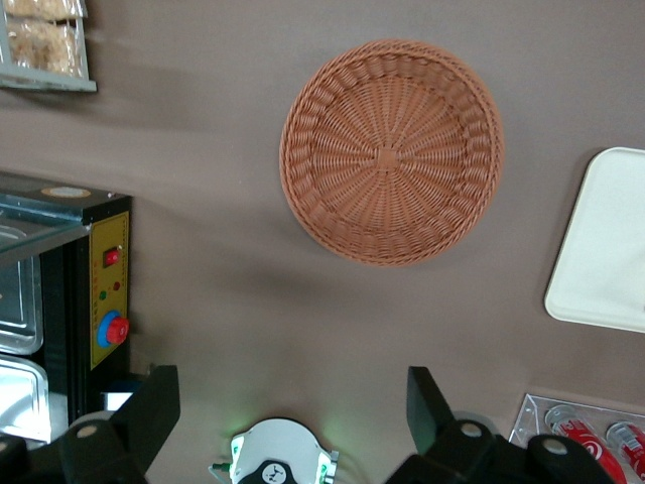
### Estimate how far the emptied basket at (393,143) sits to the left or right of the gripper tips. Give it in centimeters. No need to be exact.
11 centimeters to the right

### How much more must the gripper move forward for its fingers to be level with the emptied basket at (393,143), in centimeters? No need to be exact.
41 centimeters

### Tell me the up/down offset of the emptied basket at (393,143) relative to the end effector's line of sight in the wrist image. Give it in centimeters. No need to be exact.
13 centimeters up

